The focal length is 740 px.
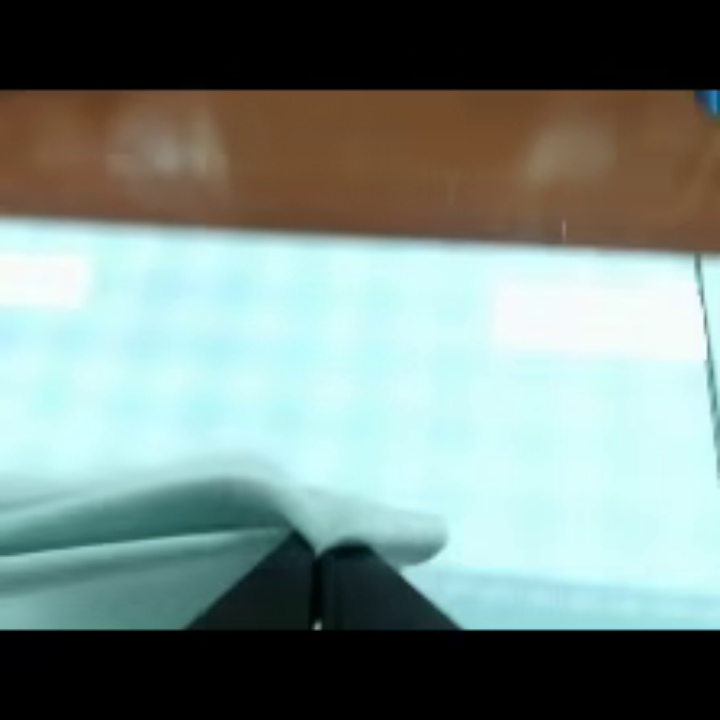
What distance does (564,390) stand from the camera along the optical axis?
2.335ft

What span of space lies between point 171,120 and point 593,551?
27.23 inches

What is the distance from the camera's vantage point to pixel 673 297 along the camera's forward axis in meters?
0.756

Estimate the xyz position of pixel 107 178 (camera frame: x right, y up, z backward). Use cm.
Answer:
(-24.2, 26.2, -87.1)

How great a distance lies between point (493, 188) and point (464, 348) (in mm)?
216

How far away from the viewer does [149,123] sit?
91.4 cm

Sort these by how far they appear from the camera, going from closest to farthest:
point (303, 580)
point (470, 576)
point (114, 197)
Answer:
point (303, 580), point (470, 576), point (114, 197)

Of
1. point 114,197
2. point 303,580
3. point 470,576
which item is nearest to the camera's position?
point 303,580

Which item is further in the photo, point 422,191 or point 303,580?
point 422,191

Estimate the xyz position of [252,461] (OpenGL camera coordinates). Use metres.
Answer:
(-0.057, -0.058, -0.692)

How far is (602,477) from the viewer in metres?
0.667

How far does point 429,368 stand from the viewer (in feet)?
2.402

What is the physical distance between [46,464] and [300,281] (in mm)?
319

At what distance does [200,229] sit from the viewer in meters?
0.832

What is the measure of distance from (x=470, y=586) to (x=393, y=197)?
1.456 ft

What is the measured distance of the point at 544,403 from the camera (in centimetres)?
70.6

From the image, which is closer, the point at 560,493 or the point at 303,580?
the point at 303,580

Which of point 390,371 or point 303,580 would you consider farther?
point 390,371

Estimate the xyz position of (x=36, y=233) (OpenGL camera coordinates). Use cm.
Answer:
(-31.5, 19.1, -84.2)

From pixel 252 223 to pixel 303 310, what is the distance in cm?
13.2

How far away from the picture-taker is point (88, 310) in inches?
31.04

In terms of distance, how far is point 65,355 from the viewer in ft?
2.501

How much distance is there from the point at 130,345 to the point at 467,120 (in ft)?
1.580
